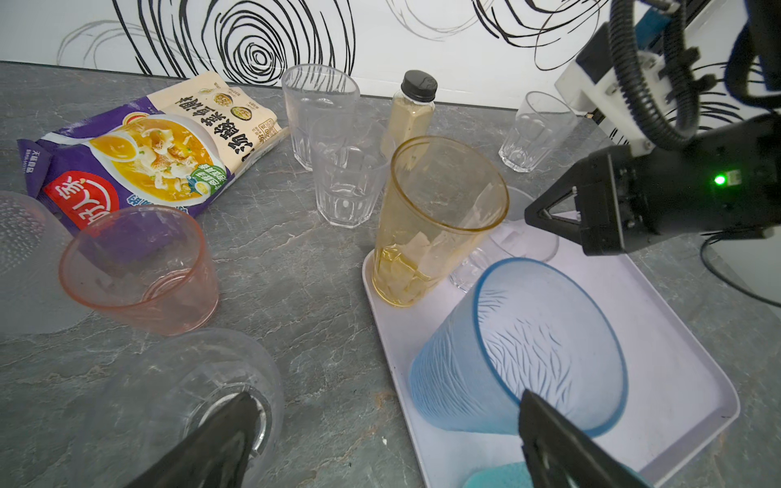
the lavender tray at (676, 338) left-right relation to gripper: right
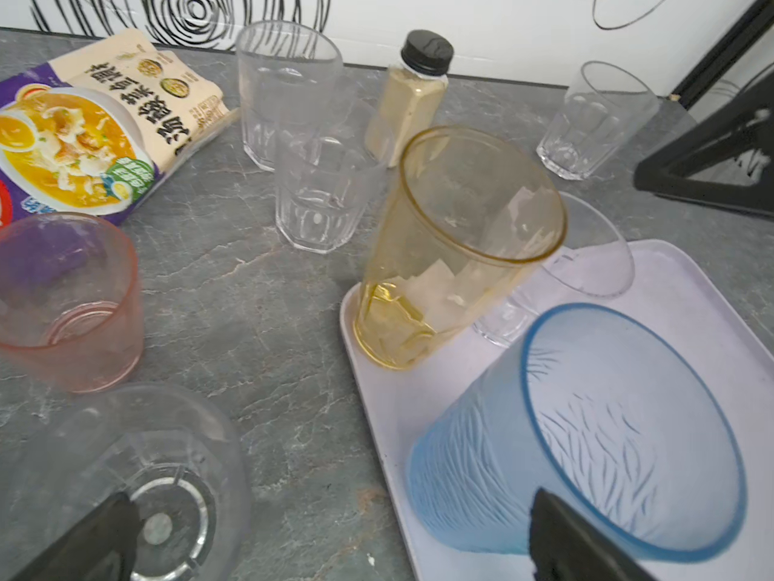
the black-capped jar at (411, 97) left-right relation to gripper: right
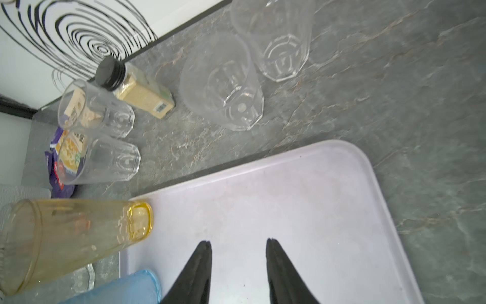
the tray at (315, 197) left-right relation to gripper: right
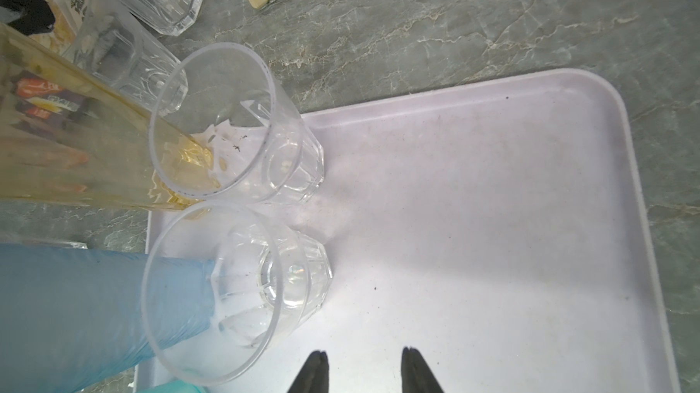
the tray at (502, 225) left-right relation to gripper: right
